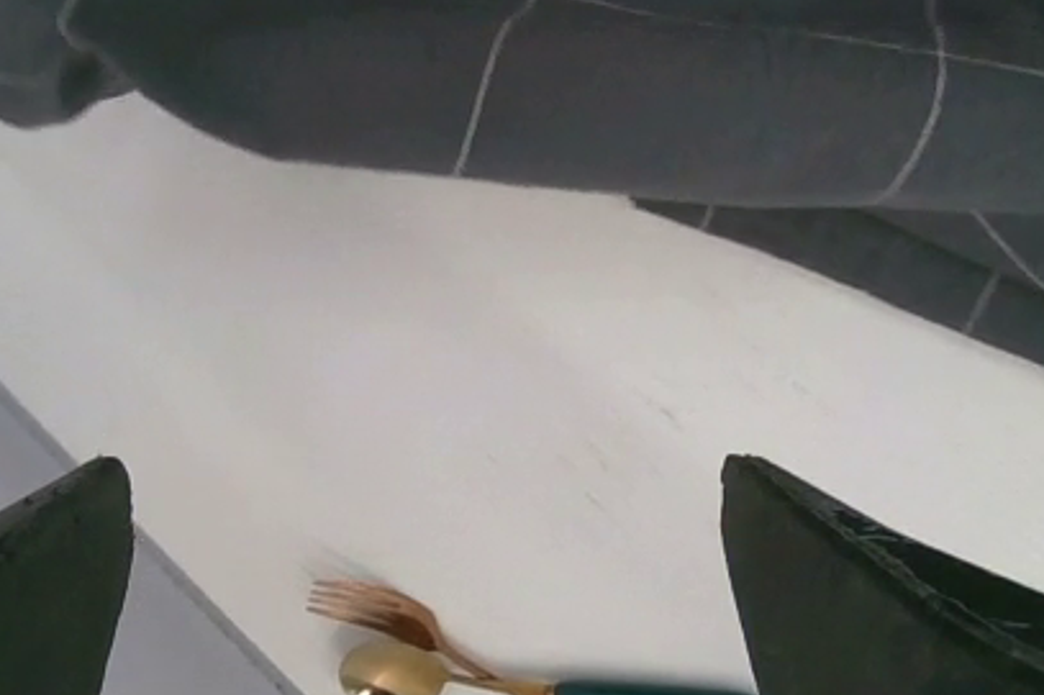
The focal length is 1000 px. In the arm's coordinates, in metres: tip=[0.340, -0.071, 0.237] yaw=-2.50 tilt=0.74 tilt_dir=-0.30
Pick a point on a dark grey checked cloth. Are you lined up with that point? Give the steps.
Dark grey checked cloth: at (888, 14)
Where the gripper would land if lowered straight down: (739, 240)
Error right in the picture ≈ 0.040 m
Error up in the picture ≈ 0.070 m
Picture right, in the arm's axes = (cos(yaw), sin(yaw)) = (cos(-2.50), sin(-2.50)) = (-0.801, -0.598)
Picture up, in the arm's axes = (-sin(yaw), cos(yaw)) = (0.598, -0.801)
Move = error right × picture right + error up × picture up = 0.040 × (-0.801, -0.598) + 0.070 × (0.598, -0.801) = (0.010, -0.080) m
New position = tip + move = (0.340, -0.071) + (0.010, -0.080) = (0.350, -0.151) m
Distance to move = √(0.010² + (-0.080)²) = 0.081 m
Lined up (within 0.02 m)? 0.081 ≥ 0.02, so no
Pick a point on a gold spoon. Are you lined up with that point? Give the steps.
Gold spoon: at (388, 675)
Where the gripper would land if lowered straight down: (739, 240)
Error right in the picture ≈ -0.131 m
Error up in the picture ≈ -0.199 m
Picture right, in the arm's axes = (cos(yaw), sin(yaw)) = (cos(-2.50), sin(-2.50)) = (-0.801, -0.598)
Picture up, in the arm's axes = (-sin(yaw), cos(yaw)) = (0.598, -0.801)
Move = error right × picture right + error up × picture up = -0.131 × (-0.801, -0.598) + (-0.199) × (0.598, -0.801) = (-0.014, 0.238) m
New position = tip + move = (0.340, -0.071) + (-0.014, 0.238) = (0.326, 0.167) m
Distance to move = √((-0.014)² + 0.238²) = 0.238 m
Lined up (within 0.02 m)? 0.238 ≥ 0.02, so no
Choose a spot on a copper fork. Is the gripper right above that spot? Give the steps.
Copper fork: at (360, 603)
Where the gripper would land if lowered straight down: (739, 240)
Error right in the picture ≈ -0.159 m
Error up in the picture ≈ -0.182 m
Picture right, in the arm's axes = (cos(yaw), sin(yaw)) = (cos(-2.50), sin(-2.50)) = (-0.801, -0.598)
Picture up, in the arm's axes = (-sin(yaw), cos(yaw)) = (0.598, -0.801)
Move = error right × picture right + error up × picture up = -0.159 × (-0.801, -0.598) + (-0.182) × (0.598, -0.801) = (0.019, 0.241) m
New position = tip + move = (0.340, -0.071) + (0.019, 0.241) = (0.359, 0.170) m
Distance to move = √(0.019² + 0.241²) = 0.242 m
Lined up (within 0.02 m)? 0.242 ≥ 0.02, so no
